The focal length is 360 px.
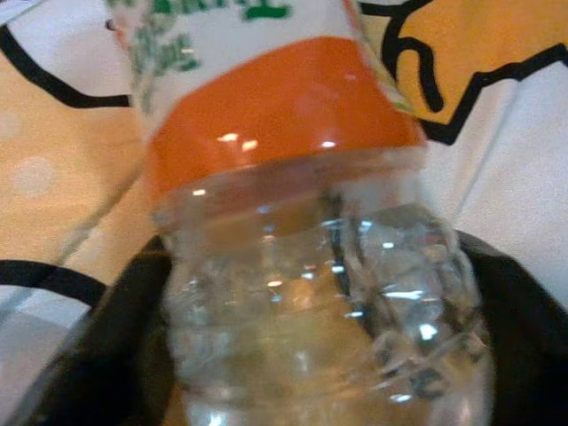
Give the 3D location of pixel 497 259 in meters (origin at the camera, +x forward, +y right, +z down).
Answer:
(0.074, 0.044, 0.010)

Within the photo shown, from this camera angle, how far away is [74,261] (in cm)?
9.1

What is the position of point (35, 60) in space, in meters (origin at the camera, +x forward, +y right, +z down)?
(0.106, -0.073, -0.045)

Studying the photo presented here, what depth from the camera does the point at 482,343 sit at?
73mm

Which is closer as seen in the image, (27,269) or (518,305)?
(518,305)

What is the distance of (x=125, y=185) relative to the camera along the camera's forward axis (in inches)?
3.80

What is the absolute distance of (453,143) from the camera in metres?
0.109

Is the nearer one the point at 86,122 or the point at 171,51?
the point at 171,51

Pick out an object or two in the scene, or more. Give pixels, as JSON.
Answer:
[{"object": "bottle", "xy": [293, 160]}]

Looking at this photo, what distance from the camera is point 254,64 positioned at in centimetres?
6.5

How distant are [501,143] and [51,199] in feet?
0.417

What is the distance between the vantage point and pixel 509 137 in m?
0.107

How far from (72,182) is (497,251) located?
10.7 cm

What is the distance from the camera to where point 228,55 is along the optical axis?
0.215ft

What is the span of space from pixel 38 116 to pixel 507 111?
0.450ft

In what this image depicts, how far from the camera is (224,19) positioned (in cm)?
6.7

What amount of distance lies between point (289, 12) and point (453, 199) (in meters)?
0.069
